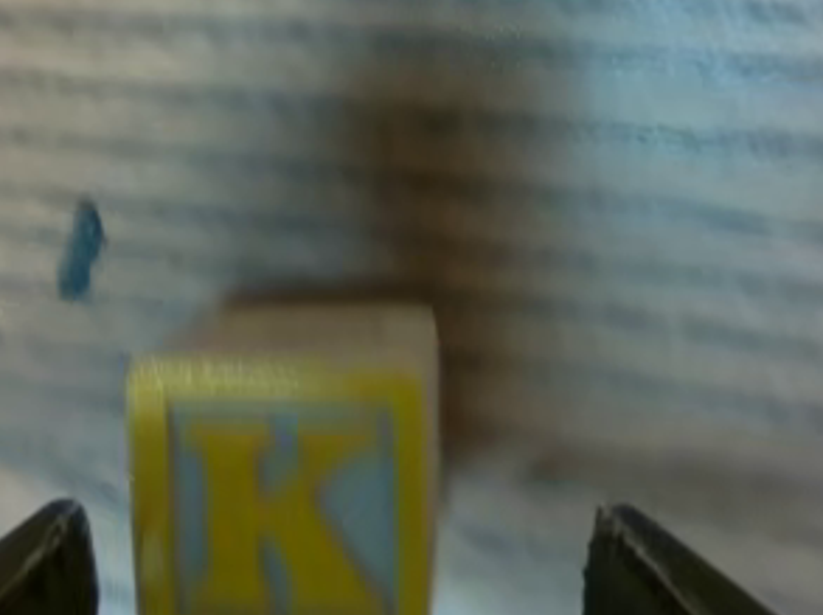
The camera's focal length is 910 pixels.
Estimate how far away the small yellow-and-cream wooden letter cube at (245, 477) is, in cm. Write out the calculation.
True span ≈ 2.9 cm
Endpoints: (133, 477), (436, 477)
Span in pixels = 436 - 133 = 303 px
Distance = focal length × true span / span in pixels = 910 × 2.9 / 303 = 8.7 cm
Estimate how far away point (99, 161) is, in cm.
12.1
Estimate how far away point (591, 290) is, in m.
0.11
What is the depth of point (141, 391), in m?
0.09
